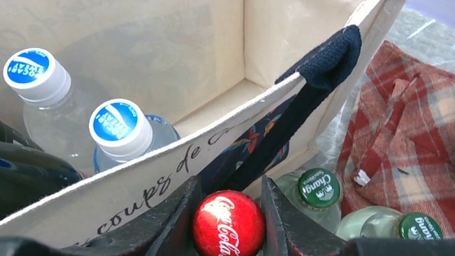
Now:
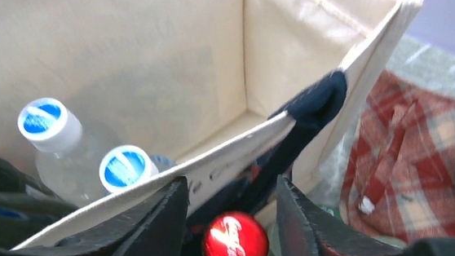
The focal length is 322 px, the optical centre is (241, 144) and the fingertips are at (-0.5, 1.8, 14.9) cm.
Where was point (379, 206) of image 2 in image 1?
[375, 179]
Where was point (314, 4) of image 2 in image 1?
out of view
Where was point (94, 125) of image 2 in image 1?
[85, 81]
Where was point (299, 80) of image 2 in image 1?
[301, 44]
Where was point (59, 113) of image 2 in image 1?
[47, 65]
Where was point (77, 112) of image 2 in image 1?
[67, 65]
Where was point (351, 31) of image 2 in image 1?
out of view
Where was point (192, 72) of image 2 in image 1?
[189, 33]
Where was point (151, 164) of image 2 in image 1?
[144, 119]
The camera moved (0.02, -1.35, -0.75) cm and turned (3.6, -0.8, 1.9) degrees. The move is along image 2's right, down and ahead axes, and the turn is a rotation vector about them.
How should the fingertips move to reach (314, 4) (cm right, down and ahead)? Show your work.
Same point in image 1: out of view, so can't triangulate
Depth ≈ 21.6 cm
Right of the camera = (x − centre x) × depth / focal length = (314 − 241) × 21.6 / 322 = 4.9 cm
Down from the camera = (y − centre y) × depth / focal length = (4 − 144) × 21.6 / 322 = -9.4 cm
From the fingertips = (right, down, depth) − fingertips = (4.9, -9.4, 21.6) − (-0.5, 1.8, 14.9) = (5.4, -11.2, 6.7) cm
Between the fingers? no
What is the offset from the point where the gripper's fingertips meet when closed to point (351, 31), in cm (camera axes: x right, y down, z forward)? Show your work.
Same point in image 1: out of view, so can't triangulate
Depth ≈ 20.3 cm
Right of the camera = (x − centre x) × depth / focal length = (351 − 241) × 20.3 / 322 = 6.9 cm
Down from the camera = (y − centre y) × depth / focal length = (31 − 144) × 20.3 / 322 = -7.1 cm
From the fingertips = (right, down, depth) − fingertips = (6.9, -7.1, 20.3) − (-0.5, 1.8, 14.9) = (7.4, -8.9, 5.4) cm
Between the fingers? no
